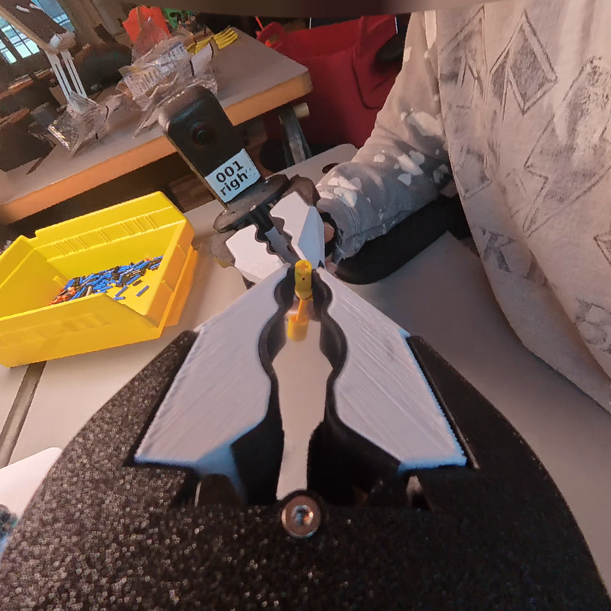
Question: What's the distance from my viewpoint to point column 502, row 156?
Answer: Roughly 23.7cm.

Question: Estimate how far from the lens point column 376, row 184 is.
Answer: Looks like 38.5cm.

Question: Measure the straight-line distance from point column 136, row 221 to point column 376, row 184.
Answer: approx 38.0cm

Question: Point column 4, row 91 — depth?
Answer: 307.8cm or so.

